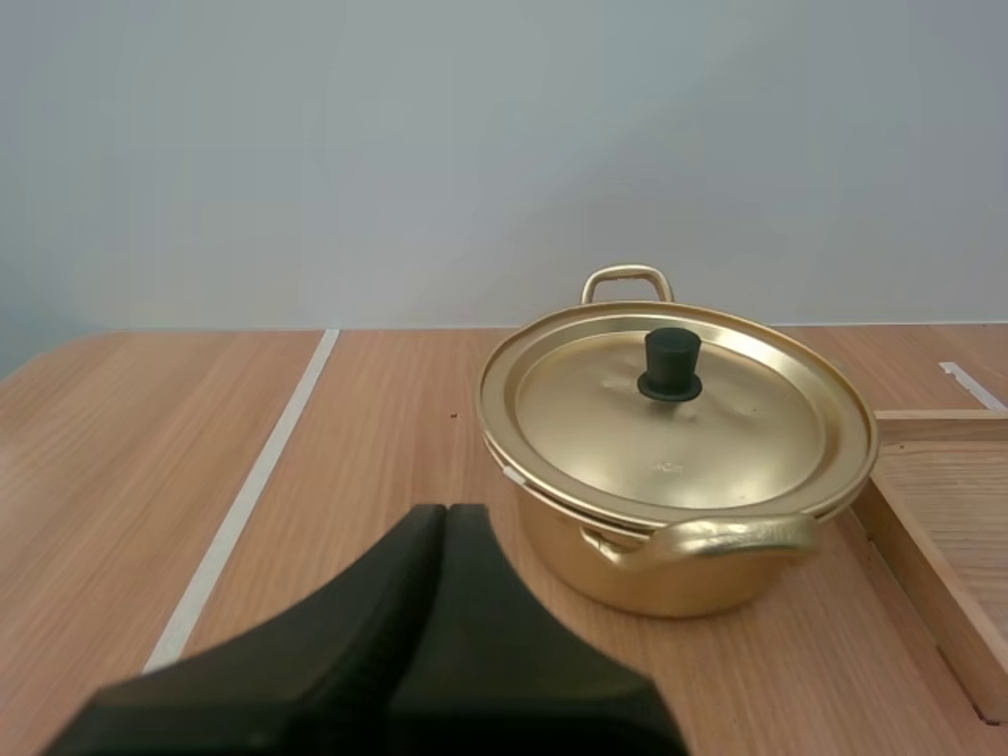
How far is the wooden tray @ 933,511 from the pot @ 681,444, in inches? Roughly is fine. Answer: 6 in
